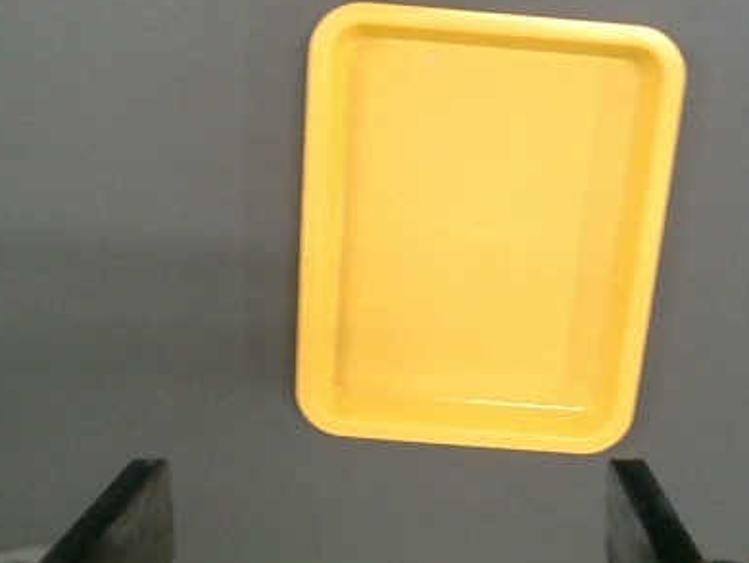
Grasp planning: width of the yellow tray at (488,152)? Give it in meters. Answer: about 0.264 m
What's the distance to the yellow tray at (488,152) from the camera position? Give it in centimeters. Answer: about 56.2 cm
